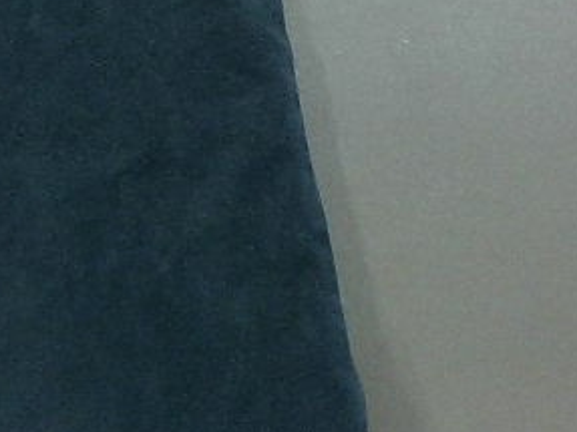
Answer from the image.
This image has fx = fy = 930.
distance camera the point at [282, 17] 25.5 centimeters
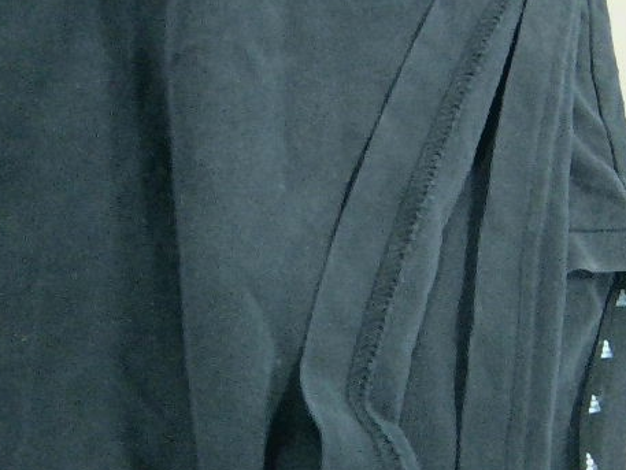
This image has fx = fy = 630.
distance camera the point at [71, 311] 14.8 centimeters
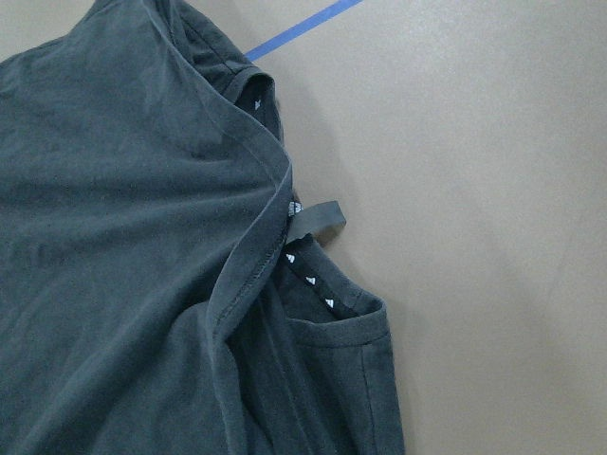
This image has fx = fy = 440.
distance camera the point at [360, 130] 29.2 centimeters
